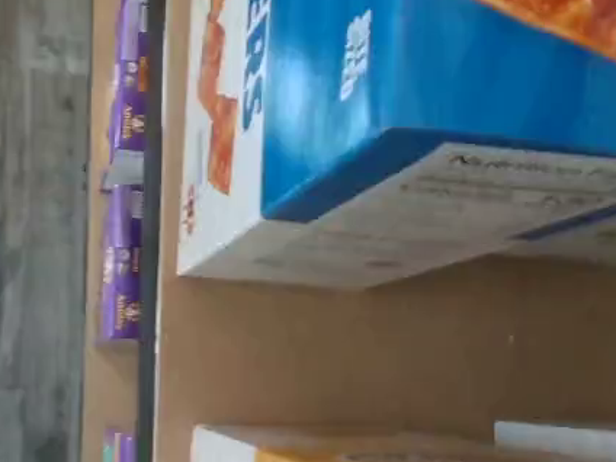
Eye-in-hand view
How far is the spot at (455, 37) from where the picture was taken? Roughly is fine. 130 millimetres
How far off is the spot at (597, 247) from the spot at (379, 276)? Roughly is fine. 90 millimetres
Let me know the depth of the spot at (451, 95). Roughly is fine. 129 millimetres
